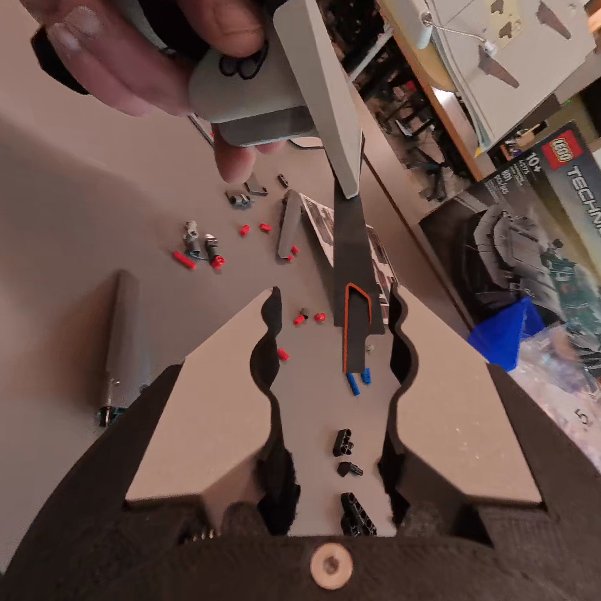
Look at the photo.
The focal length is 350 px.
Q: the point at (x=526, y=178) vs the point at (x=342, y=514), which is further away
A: the point at (x=526, y=178)
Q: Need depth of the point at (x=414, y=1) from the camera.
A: roughly 13.9 inches
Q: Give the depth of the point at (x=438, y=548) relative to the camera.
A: roughly 1.8 inches
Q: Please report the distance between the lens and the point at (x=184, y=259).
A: roughly 9.9 inches
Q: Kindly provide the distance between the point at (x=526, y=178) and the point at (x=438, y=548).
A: roughly 24.6 inches
